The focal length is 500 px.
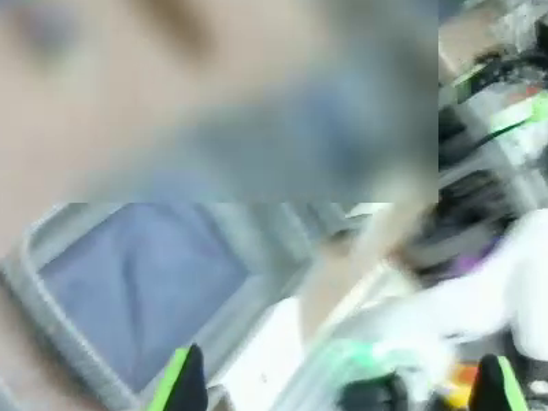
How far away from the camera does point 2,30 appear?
20.74 inches

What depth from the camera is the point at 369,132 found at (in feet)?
2.895

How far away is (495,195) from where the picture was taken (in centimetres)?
198.9

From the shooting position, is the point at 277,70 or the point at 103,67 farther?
the point at 277,70

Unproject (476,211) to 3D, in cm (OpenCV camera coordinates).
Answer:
(88.1, 1.8, 205.2)

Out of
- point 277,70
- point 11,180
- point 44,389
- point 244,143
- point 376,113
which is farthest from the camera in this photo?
point 376,113

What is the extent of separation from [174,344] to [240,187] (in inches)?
7.92

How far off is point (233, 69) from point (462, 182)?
65.14 inches

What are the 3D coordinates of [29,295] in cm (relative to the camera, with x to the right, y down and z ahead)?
(-20.3, 7.0, 37.2)

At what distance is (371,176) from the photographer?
84.1 centimetres

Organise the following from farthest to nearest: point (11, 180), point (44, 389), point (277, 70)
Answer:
point (277, 70)
point (11, 180)
point (44, 389)

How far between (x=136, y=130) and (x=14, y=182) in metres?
0.170

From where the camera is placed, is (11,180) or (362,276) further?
(362,276)

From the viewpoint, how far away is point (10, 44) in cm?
52.9

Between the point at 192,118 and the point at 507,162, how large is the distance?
1.236 meters

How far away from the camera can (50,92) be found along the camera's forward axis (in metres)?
0.541

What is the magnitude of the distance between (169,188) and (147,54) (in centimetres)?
20.3

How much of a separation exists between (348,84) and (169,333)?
0.569 m

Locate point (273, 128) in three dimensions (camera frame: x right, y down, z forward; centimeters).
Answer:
(-0.2, -11.3, 72.0)

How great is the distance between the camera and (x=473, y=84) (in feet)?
1.651

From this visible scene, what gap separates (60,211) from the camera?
1.304 feet

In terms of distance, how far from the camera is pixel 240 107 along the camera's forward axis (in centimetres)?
71.3
